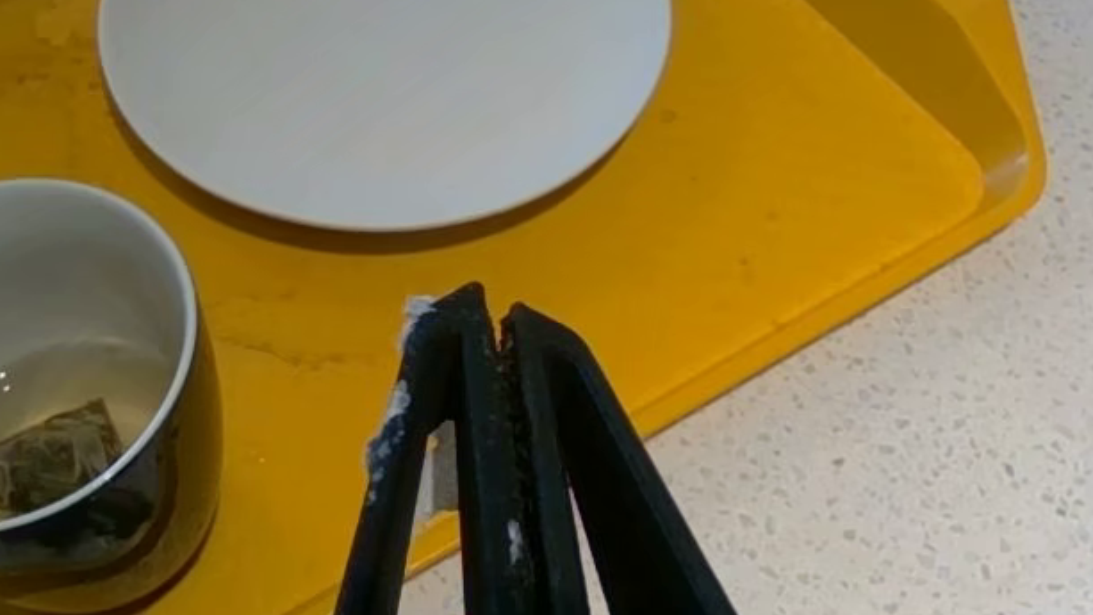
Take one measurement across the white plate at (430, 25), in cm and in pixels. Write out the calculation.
Physical size: about 20.1 cm
Endpoints: (98, 25), (669, 25)
Size in pixels = 669 - 98 = 571 px
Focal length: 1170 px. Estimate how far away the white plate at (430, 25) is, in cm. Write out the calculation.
Depth = focal length * physical size / size in pixels = 1170 * 20.1 / 571 = 41.2 cm
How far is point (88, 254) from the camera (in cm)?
28.8
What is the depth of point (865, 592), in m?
0.33
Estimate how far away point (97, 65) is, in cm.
42.7
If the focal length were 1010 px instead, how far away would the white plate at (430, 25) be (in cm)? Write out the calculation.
Depth = focal length * physical size / size in pixels = 1010 * 20.1 / 571 = 35.6 cm
